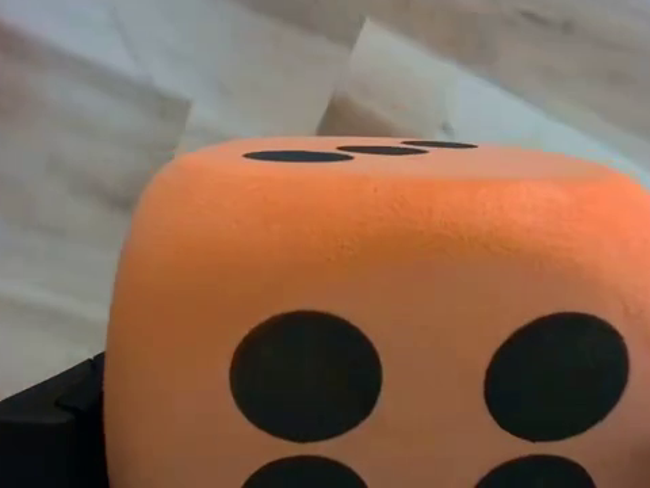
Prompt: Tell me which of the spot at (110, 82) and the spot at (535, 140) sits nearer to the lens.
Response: spot at (110, 82)

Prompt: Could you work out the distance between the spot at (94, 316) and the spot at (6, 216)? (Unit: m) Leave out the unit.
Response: 0.046

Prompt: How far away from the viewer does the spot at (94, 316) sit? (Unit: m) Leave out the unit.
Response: 0.167

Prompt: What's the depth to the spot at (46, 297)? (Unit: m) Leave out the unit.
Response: 0.162

